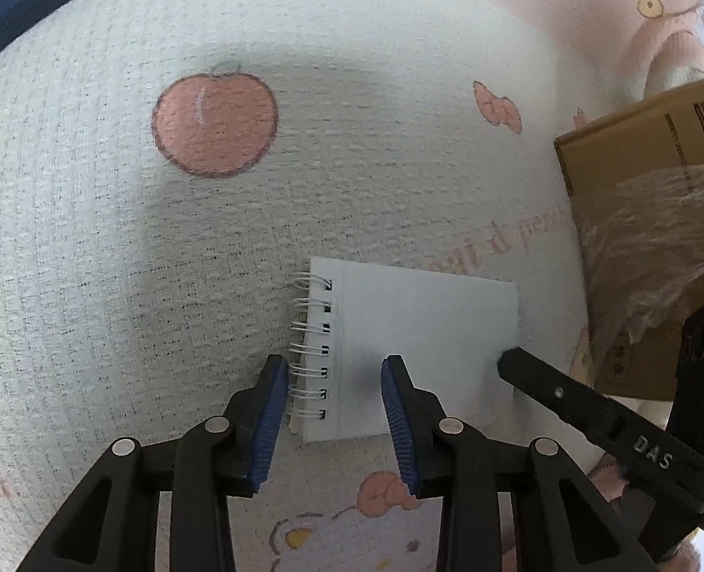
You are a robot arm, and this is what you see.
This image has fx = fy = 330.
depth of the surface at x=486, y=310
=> 16.8 cm
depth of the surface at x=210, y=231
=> 11.6 cm
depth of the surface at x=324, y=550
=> 12.5 cm
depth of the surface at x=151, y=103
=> 10.4 cm
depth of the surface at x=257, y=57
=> 12.5 cm
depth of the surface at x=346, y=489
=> 13.2 cm
